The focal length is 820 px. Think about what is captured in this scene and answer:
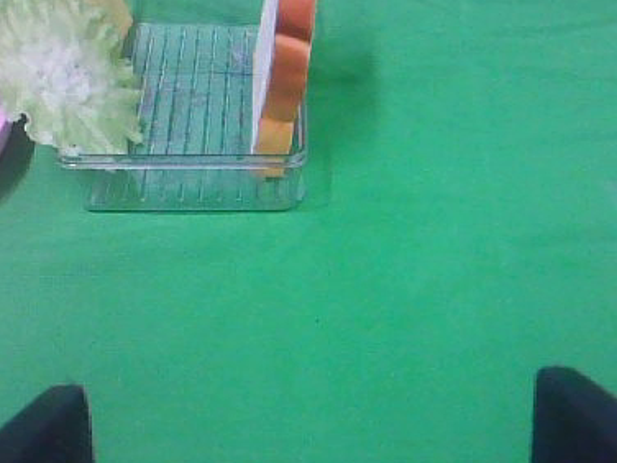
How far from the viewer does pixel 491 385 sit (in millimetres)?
393

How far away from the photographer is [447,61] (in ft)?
1.798

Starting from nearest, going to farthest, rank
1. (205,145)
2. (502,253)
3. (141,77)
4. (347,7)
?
(502,253), (205,145), (141,77), (347,7)

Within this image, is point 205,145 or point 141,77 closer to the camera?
point 205,145

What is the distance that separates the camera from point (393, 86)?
53.1cm

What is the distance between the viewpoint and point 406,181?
0.477 metres

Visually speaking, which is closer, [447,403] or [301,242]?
[447,403]

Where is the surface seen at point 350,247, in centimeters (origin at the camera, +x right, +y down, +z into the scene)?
(2.3, 0.8, 44.5)

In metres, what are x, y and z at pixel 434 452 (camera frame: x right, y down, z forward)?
(0.056, 0.099, 0.370)

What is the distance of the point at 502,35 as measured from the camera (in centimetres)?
56.7

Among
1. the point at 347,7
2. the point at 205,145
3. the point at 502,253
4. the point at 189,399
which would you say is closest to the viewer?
the point at 189,399

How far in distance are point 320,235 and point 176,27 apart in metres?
0.210

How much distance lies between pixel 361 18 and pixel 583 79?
0.156 m

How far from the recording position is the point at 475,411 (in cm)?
38.4

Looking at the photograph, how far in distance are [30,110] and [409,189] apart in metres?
0.211

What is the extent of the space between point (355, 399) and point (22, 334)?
6.57 inches

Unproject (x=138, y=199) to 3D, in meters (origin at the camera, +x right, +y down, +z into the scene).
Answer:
(-0.096, -0.018, 0.460)

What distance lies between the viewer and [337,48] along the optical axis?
0.556m

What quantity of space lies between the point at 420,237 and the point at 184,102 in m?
0.176

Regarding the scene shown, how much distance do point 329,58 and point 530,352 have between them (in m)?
0.245

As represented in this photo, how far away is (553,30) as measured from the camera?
57.2 centimetres

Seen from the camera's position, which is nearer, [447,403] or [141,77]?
[447,403]

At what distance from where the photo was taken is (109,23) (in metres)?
0.504
